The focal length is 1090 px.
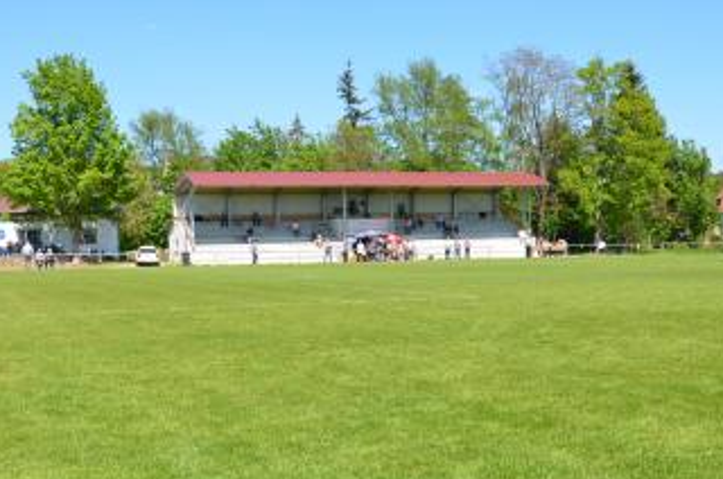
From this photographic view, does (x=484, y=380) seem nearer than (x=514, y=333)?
Yes

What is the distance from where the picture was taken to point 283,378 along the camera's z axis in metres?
11.7

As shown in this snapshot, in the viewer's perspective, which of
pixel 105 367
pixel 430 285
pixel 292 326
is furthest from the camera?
pixel 430 285

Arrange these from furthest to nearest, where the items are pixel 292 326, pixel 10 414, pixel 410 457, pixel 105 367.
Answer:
pixel 292 326, pixel 105 367, pixel 10 414, pixel 410 457

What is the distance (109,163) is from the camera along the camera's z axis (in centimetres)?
7729

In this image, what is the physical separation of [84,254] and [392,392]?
69.9m

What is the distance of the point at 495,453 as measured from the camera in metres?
7.56

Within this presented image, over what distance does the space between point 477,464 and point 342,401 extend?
292cm

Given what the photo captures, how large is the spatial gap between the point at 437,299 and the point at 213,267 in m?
37.4

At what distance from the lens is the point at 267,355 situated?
14.0 m

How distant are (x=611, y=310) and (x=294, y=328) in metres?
6.20

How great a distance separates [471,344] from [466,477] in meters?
8.15

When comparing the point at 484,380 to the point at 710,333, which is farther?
the point at 710,333

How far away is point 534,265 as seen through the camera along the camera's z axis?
2149 inches

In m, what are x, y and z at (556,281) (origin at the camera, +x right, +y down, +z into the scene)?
(6.18, 1.32, 34.41)

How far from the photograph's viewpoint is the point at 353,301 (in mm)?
25784

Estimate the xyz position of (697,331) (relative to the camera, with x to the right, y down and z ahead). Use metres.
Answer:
(4.87, 1.33, 15.81)

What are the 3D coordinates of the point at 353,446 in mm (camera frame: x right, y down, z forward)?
(-57, 1501, 7920)

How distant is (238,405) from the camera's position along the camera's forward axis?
9.94 m

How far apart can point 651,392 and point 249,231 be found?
70.4 m

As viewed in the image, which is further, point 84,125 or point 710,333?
point 84,125

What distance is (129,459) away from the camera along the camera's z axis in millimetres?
7615

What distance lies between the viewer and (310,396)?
1035 centimetres
